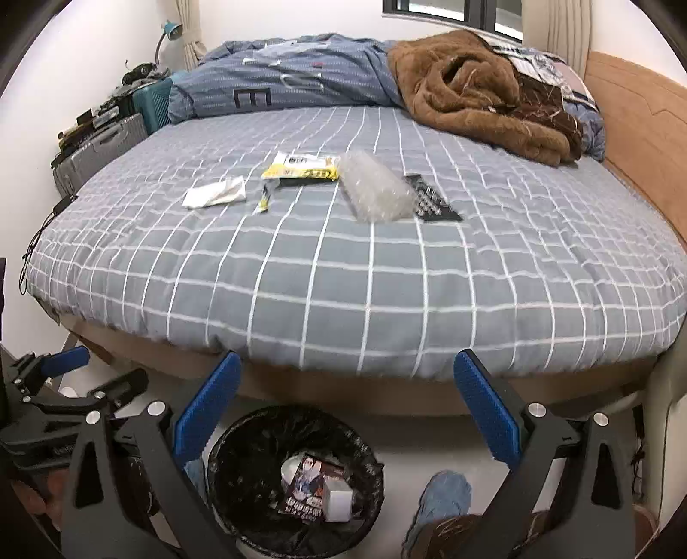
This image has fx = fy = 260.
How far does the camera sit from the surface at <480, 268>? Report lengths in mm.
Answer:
Approx. 241 mm.
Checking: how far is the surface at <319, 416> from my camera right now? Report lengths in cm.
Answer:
Approx. 38.7 cm.
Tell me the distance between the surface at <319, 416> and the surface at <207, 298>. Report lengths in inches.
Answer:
Approx. 10.7 in.
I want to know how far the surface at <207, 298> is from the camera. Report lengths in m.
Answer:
Approx. 0.227 m.
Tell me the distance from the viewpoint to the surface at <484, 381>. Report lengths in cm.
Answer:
Approx. 8.3 cm.
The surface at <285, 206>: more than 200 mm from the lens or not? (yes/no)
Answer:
Yes.
